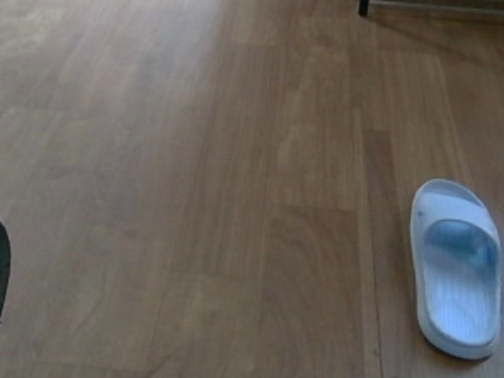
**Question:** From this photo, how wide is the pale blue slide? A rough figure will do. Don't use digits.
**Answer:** Nine centimetres.

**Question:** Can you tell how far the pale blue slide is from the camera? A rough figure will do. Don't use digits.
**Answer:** Sixty-nine centimetres.

